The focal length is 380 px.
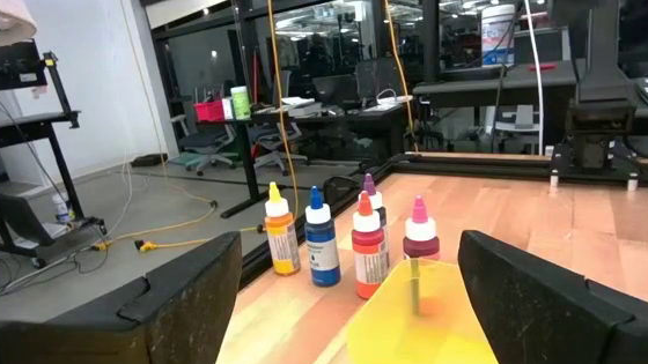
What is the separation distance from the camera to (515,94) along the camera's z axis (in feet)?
3.32

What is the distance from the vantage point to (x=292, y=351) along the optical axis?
360 millimetres

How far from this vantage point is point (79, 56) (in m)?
4.45

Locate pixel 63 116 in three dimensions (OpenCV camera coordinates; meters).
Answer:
(-1.866, -0.472, 2.640)

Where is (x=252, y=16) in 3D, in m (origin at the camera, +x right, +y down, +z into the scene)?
(-0.877, -2.039, 4.604)

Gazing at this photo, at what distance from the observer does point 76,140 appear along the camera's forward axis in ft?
15.02

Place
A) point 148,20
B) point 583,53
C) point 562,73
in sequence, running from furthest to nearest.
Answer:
point 148,20 → point 562,73 → point 583,53

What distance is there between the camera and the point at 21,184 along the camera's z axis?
11.003 ft

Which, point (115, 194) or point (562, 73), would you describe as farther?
point (115, 194)

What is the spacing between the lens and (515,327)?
0.281 ft

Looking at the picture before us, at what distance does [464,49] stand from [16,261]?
3.45m

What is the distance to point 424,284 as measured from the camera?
0.36 metres

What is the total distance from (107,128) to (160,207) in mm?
1901

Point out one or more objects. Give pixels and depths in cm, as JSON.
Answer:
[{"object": "tray", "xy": [421, 331], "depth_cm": 36.6}]

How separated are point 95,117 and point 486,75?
16.232ft

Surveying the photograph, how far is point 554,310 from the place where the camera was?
74 mm

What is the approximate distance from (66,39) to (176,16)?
1.41 meters

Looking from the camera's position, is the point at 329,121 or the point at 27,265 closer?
the point at 329,121
